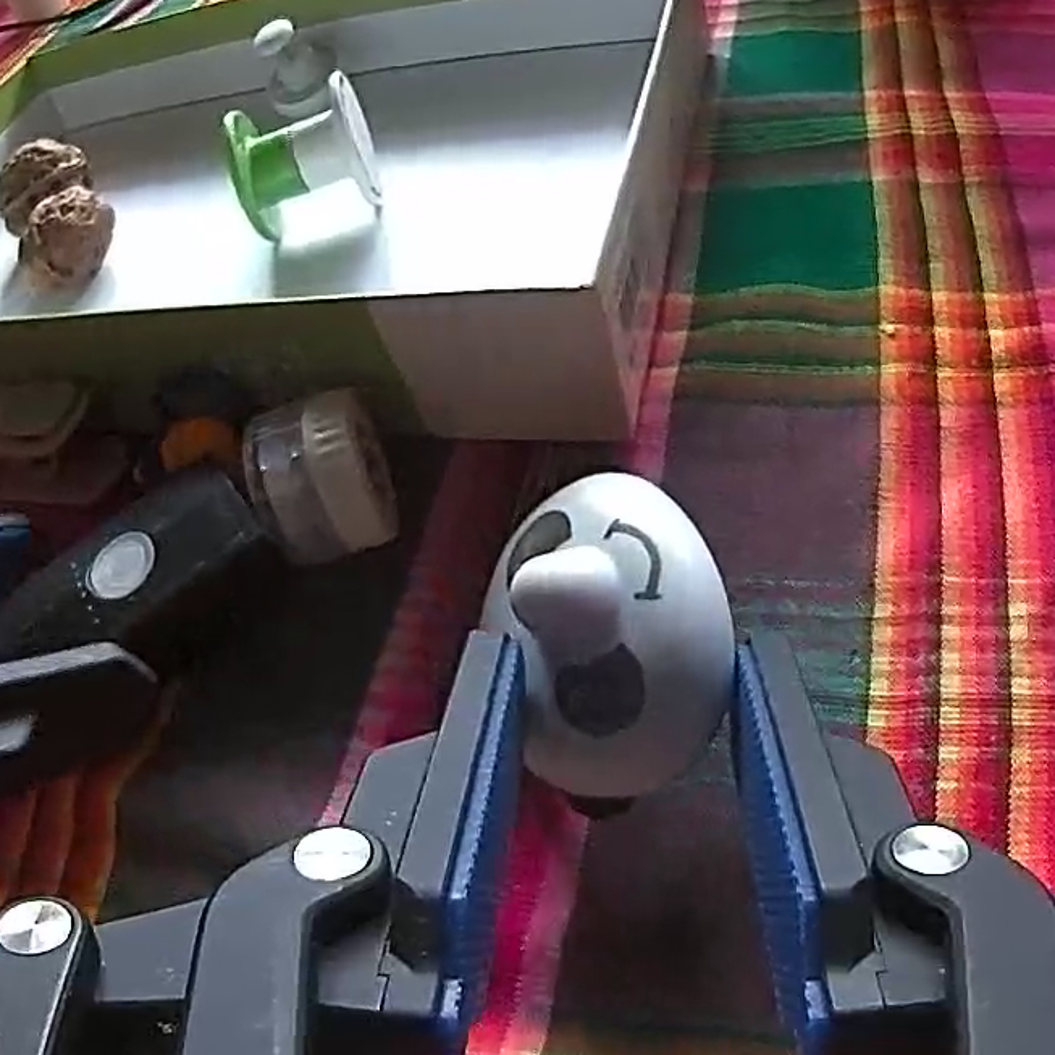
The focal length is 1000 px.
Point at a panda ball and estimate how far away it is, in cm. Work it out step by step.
Position in the image: (609, 595)
Opposite edges: (524, 664), (727, 603)
Apparent size = sqrt((727 - 524)^2 + (664 - 603)^2) = 212 px
Real size: about 2.6 cm
Distance from the camera = focal length * real size / apparent size = 1000 * 2.6 / 212 = 12.3 cm
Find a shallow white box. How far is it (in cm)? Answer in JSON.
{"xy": [529, 84], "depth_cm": 26.0}
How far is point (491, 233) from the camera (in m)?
0.218
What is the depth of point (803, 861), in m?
0.079
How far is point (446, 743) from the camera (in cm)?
9.6
